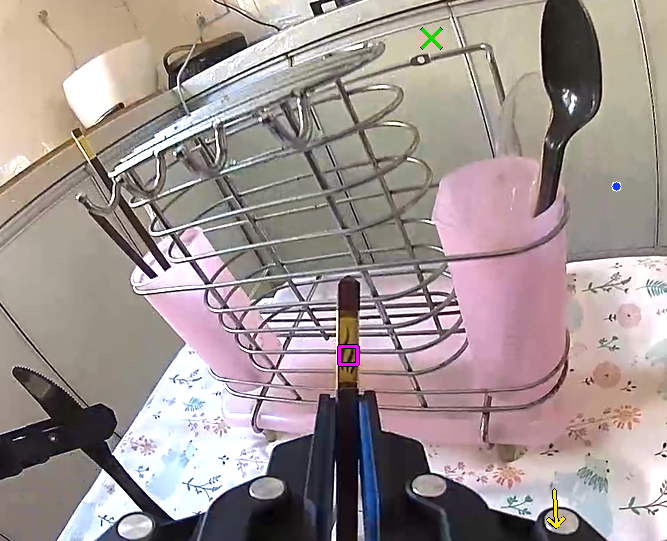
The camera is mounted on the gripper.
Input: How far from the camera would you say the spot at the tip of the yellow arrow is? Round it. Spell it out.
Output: Six centimetres.
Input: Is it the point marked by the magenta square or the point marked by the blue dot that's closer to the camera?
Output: The point marked by the magenta square.
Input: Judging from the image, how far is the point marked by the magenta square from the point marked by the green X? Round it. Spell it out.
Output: Eighty-seven centimetres.
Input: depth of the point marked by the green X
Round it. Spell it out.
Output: Seventy-eight centimetres.
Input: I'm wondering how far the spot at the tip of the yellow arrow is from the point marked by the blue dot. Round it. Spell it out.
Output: Ninety-nine centimetres.
